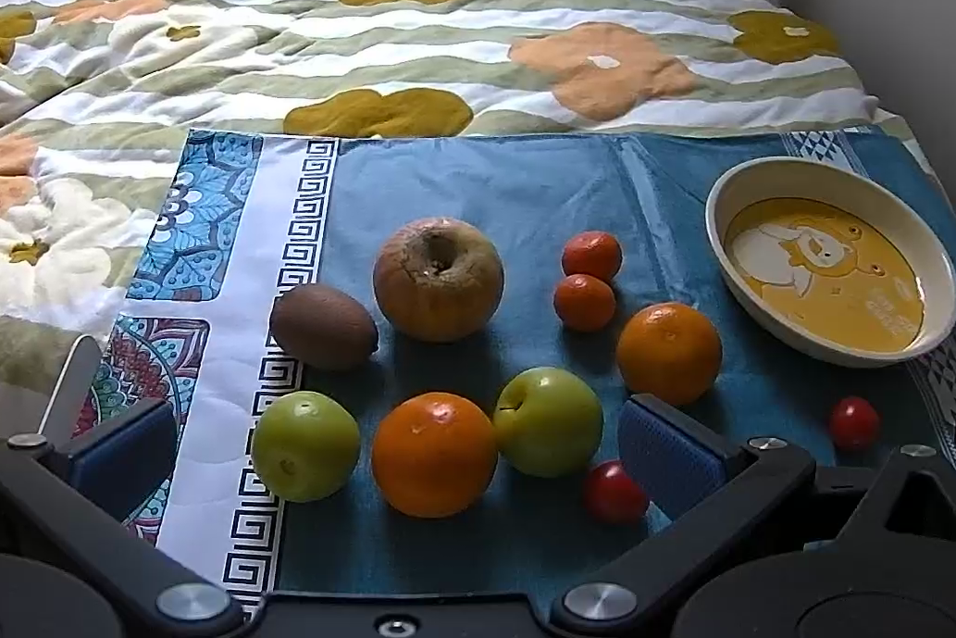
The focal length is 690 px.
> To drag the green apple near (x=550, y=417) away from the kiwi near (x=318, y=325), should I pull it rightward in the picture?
Yes
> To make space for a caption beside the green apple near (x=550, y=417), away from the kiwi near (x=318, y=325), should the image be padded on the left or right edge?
Right
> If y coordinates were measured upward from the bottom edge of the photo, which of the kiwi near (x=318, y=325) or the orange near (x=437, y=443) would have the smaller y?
The orange
